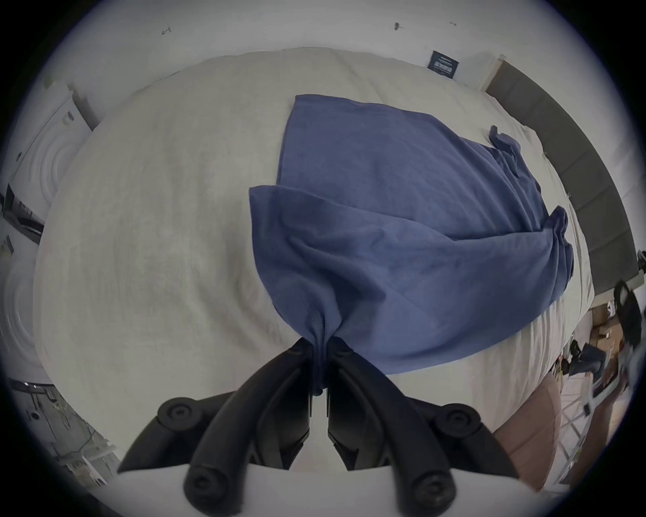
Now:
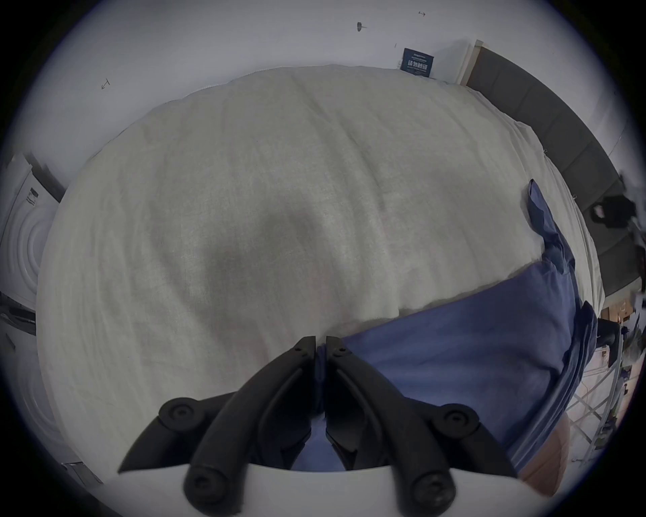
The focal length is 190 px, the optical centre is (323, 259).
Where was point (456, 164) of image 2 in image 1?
[448, 122]
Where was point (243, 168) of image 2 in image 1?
[303, 91]
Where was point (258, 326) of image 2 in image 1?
[307, 147]
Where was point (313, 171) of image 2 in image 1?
[350, 99]
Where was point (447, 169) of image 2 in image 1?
[441, 121]
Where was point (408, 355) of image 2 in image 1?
[404, 185]
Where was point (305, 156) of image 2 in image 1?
[345, 93]
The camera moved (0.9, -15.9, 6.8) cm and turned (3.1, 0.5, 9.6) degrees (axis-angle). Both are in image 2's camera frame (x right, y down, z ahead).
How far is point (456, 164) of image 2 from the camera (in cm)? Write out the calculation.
Match in image 1: (448, 122)
Lens distortion: too large to triangulate
Depth: about 20.7 cm
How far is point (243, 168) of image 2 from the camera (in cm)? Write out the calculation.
Match in image 1: (303, 91)
Lens distortion: too large to triangulate
Depth: about 18.6 cm
